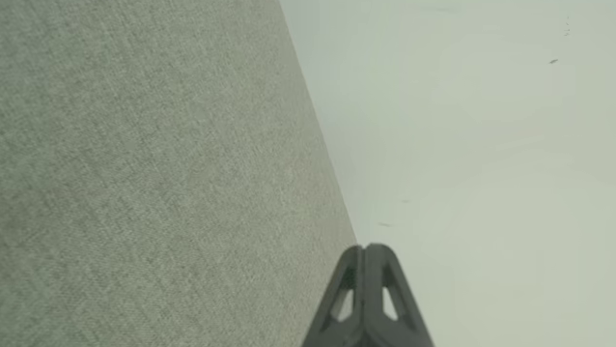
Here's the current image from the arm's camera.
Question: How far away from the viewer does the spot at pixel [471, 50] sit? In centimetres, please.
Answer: 47.2 cm or so.

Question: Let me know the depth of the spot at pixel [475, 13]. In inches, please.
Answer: 18.2 in from the camera.

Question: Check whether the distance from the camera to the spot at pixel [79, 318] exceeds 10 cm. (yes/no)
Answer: Yes

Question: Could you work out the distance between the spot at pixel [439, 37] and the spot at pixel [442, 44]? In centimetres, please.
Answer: That's roughly 0.8 cm.

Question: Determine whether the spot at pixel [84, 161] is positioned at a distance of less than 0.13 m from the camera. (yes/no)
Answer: No

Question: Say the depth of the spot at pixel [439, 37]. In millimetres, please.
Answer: 478 mm, roughly.

